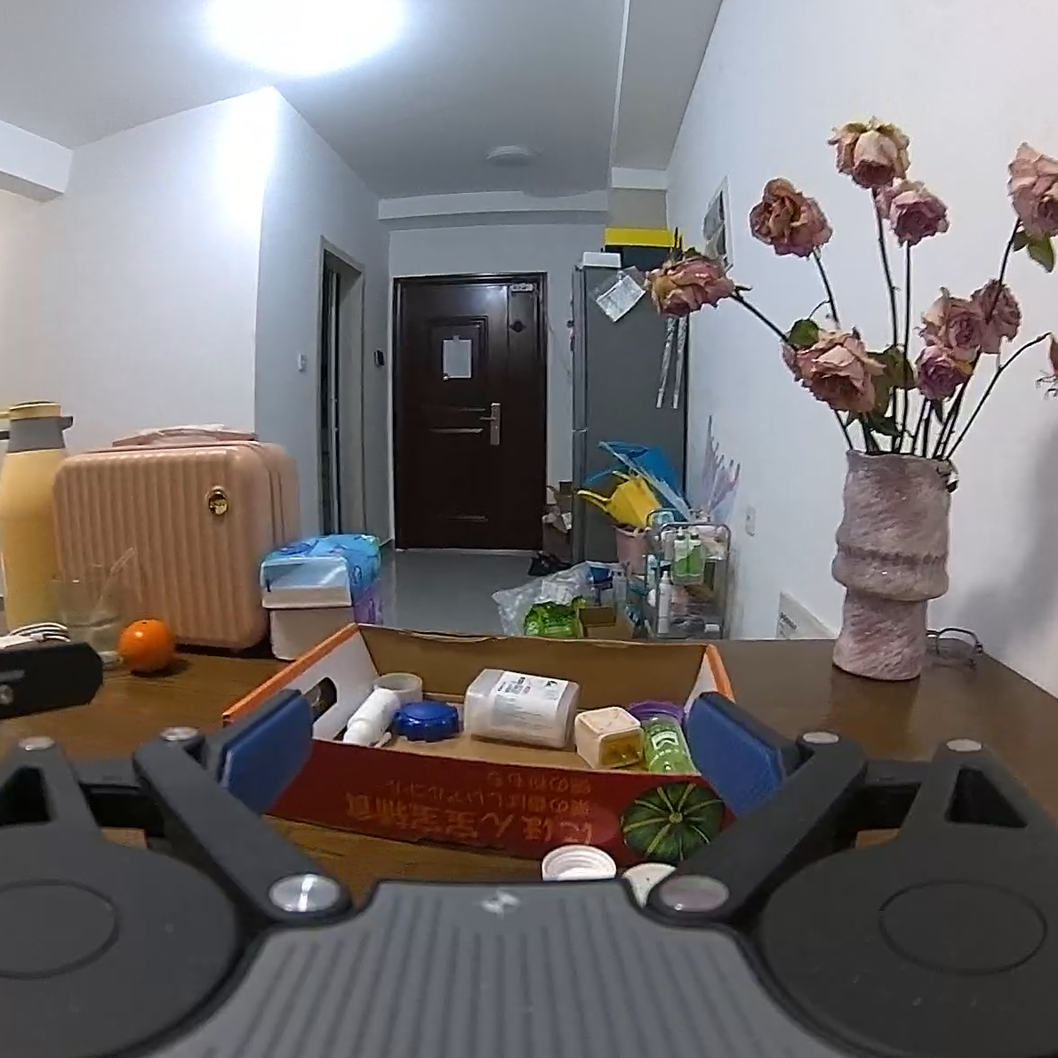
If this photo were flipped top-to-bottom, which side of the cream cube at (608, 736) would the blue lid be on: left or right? left
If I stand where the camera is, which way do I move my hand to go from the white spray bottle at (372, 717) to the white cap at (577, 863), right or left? right
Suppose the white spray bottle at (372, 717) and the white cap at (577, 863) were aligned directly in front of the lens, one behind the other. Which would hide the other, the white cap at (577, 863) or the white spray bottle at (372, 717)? the white cap
